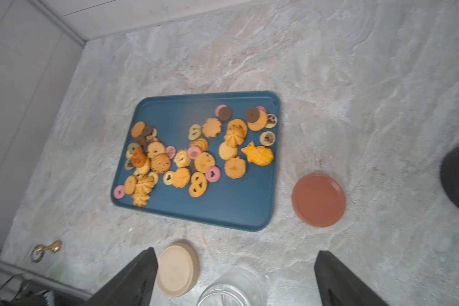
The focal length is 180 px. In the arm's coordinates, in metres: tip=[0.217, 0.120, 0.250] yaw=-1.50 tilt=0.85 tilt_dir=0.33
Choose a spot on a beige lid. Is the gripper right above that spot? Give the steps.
Beige lid: pixel (177, 269)
Spot straight below the gripper: (274, 236)
Error right in the image ≈ -0.185 m
Error up in the image ≈ -0.057 m
Image right, in the arm's axes = (cos(yaw), sin(yaw)) = (cos(-1.50), sin(-1.50)) = (0.071, -0.997)
Image up, in the arm's axes = (-sin(yaw), cos(yaw)) = (0.997, 0.071)
Move = error right × image right + error up × image up = -0.185 × (0.071, -0.997) + (-0.057) × (0.997, 0.071) = (-0.070, 0.180) m
New position = tip + move = (0.217, 0.120) + (-0.070, 0.180) = (0.147, 0.300) m
Distance to move = √((-0.070)² + 0.180²) = 0.193 m
Lined up (within 0.02 m)? 0.193 ≥ 0.02, so no
